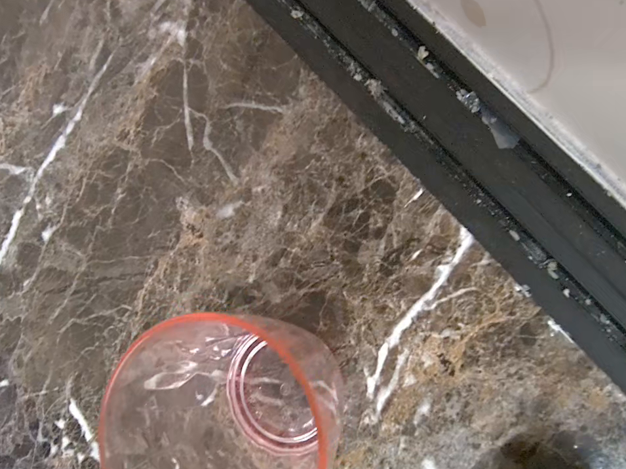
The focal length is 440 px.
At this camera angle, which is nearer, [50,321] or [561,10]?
[561,10]

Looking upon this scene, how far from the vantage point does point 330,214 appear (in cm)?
23.2

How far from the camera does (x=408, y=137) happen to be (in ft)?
0.765

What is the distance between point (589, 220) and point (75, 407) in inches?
12.41

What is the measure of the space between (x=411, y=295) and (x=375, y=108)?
0.302 ft

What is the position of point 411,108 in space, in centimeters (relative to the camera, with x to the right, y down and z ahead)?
(5.3, -6.2, 24.7)

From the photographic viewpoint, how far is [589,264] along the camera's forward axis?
8.54 inches

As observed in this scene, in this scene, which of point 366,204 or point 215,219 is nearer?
point 366,204

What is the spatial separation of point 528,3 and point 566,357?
0.488ft

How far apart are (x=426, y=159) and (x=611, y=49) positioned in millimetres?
84

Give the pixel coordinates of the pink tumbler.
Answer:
(216,440)

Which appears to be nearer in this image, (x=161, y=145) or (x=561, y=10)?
(x=561, y=10)

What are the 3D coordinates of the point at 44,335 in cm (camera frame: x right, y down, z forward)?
(-16.6, 6.0, 27.0)

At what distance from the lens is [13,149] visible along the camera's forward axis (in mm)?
290

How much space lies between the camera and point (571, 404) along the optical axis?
0.192 metres

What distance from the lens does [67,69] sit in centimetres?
28.5

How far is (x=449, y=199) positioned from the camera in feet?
0.721

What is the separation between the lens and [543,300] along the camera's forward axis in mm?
201
